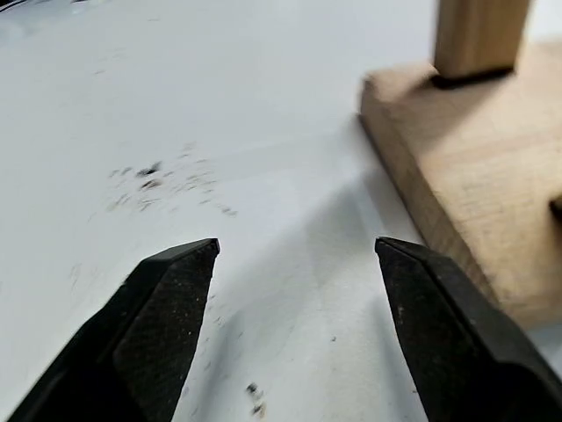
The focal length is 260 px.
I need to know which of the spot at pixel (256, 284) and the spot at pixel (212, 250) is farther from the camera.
the spot at pixel (256, 284)

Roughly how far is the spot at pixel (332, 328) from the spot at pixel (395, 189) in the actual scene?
around 7.6 centimeters

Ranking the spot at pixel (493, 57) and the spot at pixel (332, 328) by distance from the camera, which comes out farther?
the spot at pixel (493, 57)

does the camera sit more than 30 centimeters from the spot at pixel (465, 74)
no

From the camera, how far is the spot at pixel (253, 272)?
around 12.2 centimeters

